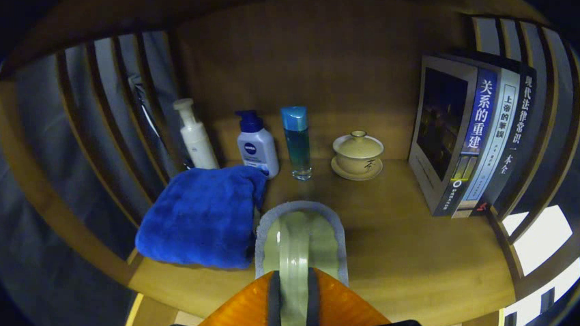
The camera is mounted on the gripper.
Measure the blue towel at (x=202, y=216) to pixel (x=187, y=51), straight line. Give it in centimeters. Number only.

35.3

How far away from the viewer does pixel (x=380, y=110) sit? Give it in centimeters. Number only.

37.5

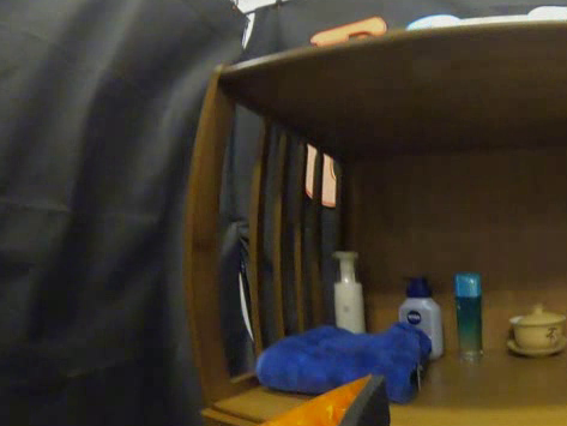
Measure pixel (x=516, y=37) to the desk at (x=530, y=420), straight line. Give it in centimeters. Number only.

39.8

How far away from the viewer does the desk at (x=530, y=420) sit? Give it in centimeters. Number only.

24.8

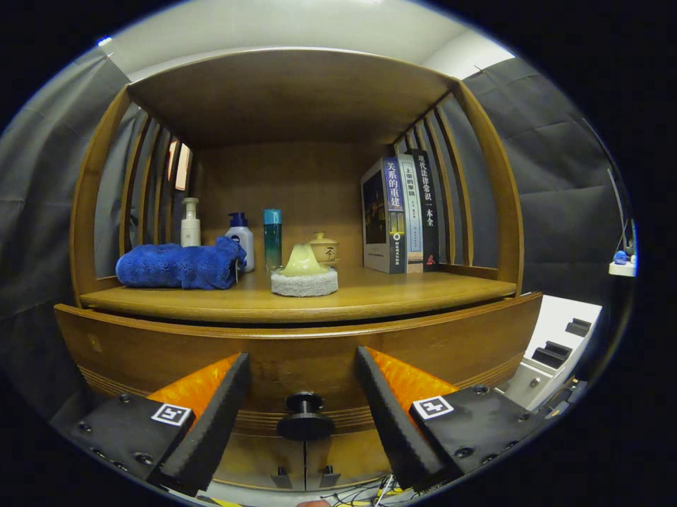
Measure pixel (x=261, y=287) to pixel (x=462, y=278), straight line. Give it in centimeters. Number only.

29.9

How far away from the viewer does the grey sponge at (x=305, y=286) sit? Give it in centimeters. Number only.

24.1

